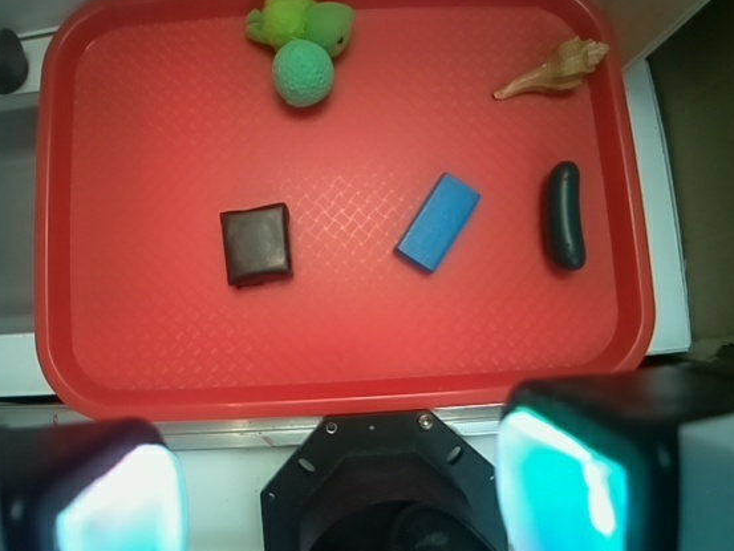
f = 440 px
<question>Depth of the large red textured plastic tray at <142, 349> from the viewer?</question>
<answer>Close to 28.5 cm.</answer>
<question>Camera-to-crocheted green soft toy at <299, 45> range?</question>
<answer>Roughly 27.8 cm.</answer>
<question>what is distance of the blue rectangular block at <438, 222> to the camera</question>
<answer>The camera is 29.7 cm from the blue rectangular block at <438, 222>.</answer>
